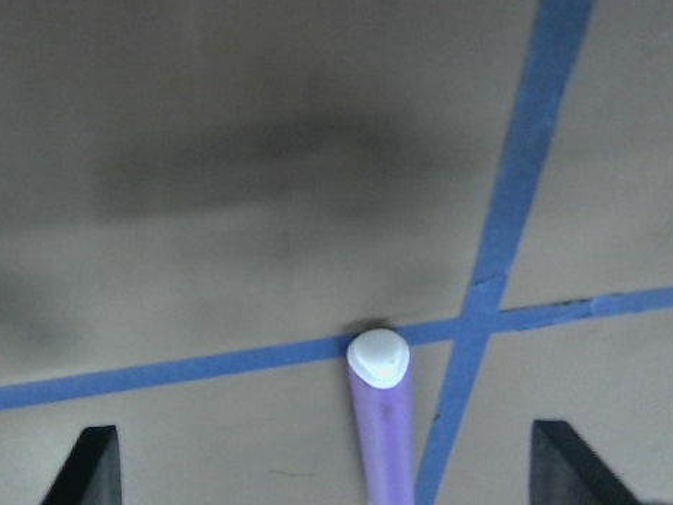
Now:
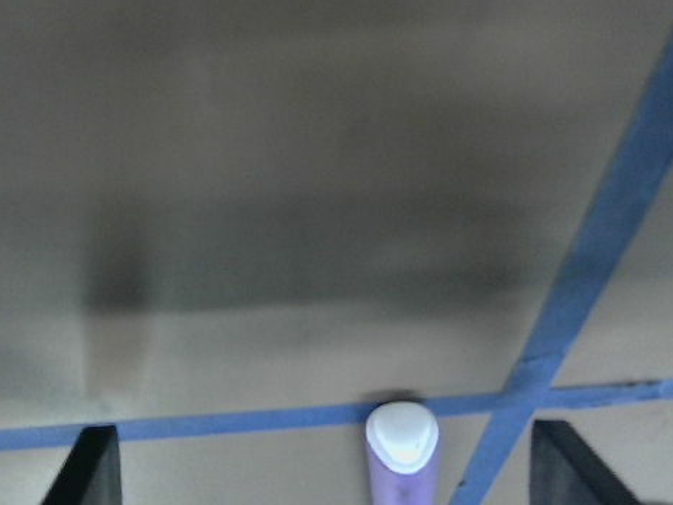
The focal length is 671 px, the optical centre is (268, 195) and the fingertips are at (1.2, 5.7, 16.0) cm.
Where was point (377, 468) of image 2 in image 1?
[360, 391]
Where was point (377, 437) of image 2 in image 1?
[357, 361]
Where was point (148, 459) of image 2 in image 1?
[153, 409]
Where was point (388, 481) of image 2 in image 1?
[371, 400]
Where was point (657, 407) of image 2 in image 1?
[592, 325]
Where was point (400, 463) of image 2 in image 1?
[379, 380]
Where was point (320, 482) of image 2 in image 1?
[310, 422]
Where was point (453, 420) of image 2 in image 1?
[422, 349]
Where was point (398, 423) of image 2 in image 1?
[375, 346]
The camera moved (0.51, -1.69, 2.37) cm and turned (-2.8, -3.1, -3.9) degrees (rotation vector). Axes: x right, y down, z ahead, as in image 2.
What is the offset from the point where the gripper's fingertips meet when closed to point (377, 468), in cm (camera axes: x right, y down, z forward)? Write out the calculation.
In image 1: (360, 391)
Lens distortion: small
Without the rotation = (360, 391) rotated by (2.8, 3.1, 3.9) degrees = (383, 364)
Disparity in y = 364 - 468 = -104 px
Pixels from centre = 364 - 195 = 169 px
Depth = (focal length · move down - pixels from centre · move ahead) / disparity = (671 · (-1.69) - 169 · 2.37) / (-104) = (-1133.99 - 400.53) / (-104) = -1534.52 / (-104) = 14.8 cm
Right of the camera = (x - centre x) · depth / focal length = (377 - 268) · 14.8 / 671 = 2.4 cm
Down from the camera = (y - centre y) · depth / focal length = (468 - 195) · 14.8 / 671 = 6.0 cm
Offset = (right, down, depth) - fingertips = (2.4, 6.0, 14.8) - (1.2, 5.7, 16.0) = (1.2, 0.3, -1.2) cm
Between the fingers? yes
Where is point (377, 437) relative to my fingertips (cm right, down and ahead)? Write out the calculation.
In image 1: (357, 361)
Lens distortion: small
Without the rotation = (357, 361) rotated by (2.8, 3.1, 3.9) degrees = (383, 335)
Disparity in y = 335 - 437 = -102 px
Pixels from centre = 335 - 195 = 140 px
Depth = (focal length · move down - pixels from centre · move ahead) / disparity = (671 · (-1.69) - 140 · 2.37) / (-102) = (-1133.99 - 331.8) / (-102) = -1465.79 / (-102) = 14.4 cm
Right of the camera = (x - centre x) · depth / focal length = (377 - 268) · 14.4 / 671 = 2.3 cm
Down from the camera = (y - centre y) · depth / focal length = (437 - 195) · 14.4 / 671 = 5.2 cm
Offset = (right, down, depth) - fingertips = (2.3, 5.2, 14.4) - (1.2, 5.7, 16.0) = (1.1, -0.5, -1.6) cm
Between the fingers? yes
